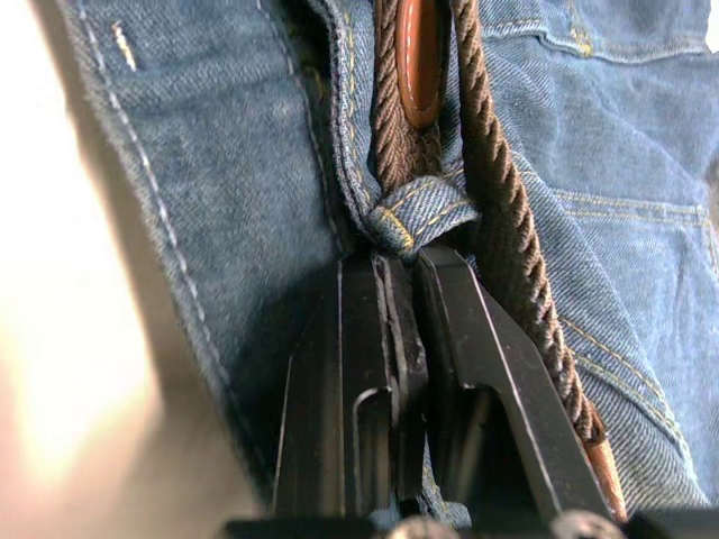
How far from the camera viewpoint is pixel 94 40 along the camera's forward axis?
71 mm

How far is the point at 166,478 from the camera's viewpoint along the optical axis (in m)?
0.08

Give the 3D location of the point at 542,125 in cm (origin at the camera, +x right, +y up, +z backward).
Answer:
(5.6, 4.3, -13.7)

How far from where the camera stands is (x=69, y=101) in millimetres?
77

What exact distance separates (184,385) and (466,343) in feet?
0.17

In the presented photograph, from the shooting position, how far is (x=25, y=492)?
0.07 m

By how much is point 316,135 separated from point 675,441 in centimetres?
10.9

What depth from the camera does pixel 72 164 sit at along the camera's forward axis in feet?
0.25

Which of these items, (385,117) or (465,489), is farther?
(385,117)

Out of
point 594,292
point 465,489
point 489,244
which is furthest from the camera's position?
point 594,292

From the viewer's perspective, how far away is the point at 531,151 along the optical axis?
0.435 feet

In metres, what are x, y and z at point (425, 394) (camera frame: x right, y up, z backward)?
(0.009, -0.019, -0.064)

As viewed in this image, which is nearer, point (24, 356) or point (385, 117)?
point (24, 356)

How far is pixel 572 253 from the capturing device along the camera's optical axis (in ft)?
0.37

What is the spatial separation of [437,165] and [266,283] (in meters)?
0.04

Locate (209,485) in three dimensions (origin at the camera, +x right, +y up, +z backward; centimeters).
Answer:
(-2.8, -4.0, -8.0)

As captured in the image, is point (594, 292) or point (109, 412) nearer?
point (109, 412)

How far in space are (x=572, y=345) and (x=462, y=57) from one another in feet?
0.23

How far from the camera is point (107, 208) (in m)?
0.08

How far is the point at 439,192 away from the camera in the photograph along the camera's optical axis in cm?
8.8

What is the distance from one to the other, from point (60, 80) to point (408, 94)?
65mm

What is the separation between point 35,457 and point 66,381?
12 mm

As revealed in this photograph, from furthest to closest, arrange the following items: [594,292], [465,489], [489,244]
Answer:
1. [594,292]
2. [489,244]
3. [465,489]
